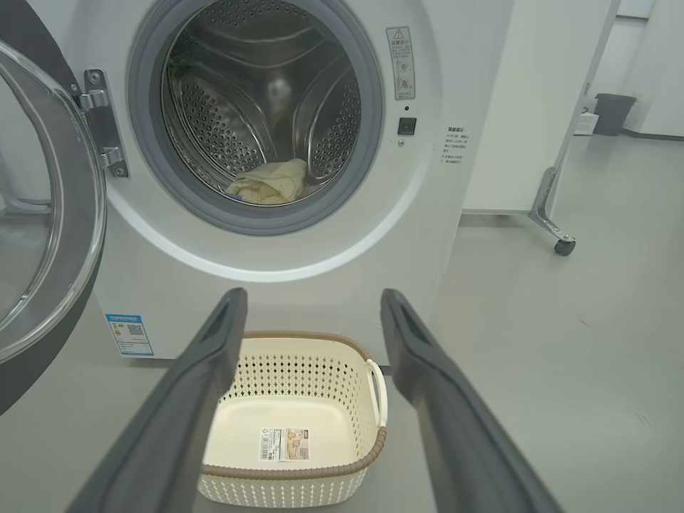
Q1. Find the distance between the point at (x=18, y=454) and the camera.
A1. 515 mm

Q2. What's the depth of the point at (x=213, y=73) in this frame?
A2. 657 mm

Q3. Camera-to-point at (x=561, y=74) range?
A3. 1079 mm

